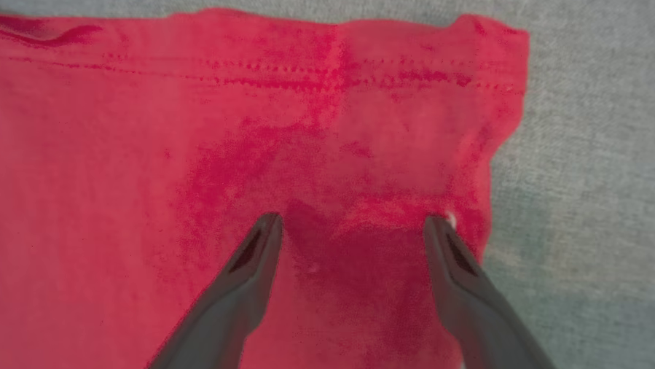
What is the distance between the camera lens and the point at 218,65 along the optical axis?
112mm

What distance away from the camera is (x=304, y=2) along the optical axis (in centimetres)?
11.8

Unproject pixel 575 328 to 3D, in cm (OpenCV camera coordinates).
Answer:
(7.9, 4.6, 10.8)

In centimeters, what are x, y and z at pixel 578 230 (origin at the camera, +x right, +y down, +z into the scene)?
(8.0, 1.5, 10.9)

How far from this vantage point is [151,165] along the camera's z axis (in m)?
0.118

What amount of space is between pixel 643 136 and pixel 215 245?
0.456ft

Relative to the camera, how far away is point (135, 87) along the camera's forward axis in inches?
4.60

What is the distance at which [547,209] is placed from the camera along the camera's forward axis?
11.1 centimetres

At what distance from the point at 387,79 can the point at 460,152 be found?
0.101ft

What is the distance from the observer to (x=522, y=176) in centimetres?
11.2

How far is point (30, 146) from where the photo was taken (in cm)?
12.3

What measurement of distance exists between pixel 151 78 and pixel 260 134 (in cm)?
4.0

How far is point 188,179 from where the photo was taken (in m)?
0.117

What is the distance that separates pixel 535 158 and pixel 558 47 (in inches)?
1.39

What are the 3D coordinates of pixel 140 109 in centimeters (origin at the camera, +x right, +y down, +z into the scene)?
(-6.1, -2.4, 11.8)

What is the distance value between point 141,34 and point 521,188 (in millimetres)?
132

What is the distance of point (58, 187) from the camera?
122mm

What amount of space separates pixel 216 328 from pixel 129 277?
2.67 inches
